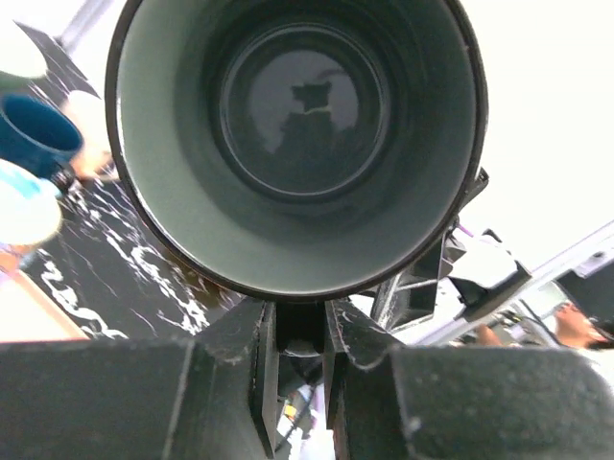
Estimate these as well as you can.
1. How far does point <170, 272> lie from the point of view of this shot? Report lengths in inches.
22.3 inches
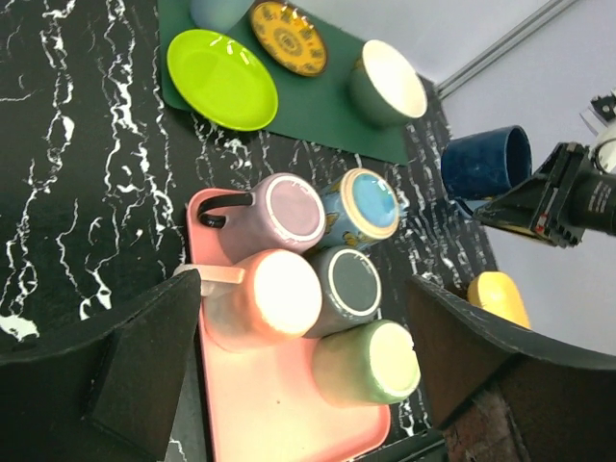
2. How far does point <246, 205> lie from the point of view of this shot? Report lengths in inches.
14.2 inches
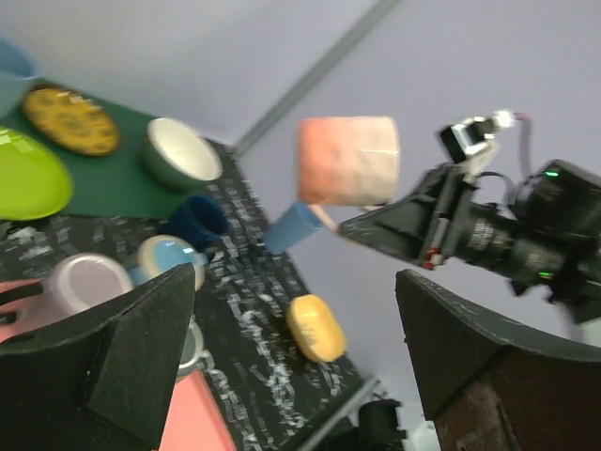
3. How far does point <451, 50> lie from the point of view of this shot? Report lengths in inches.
31.9 inches
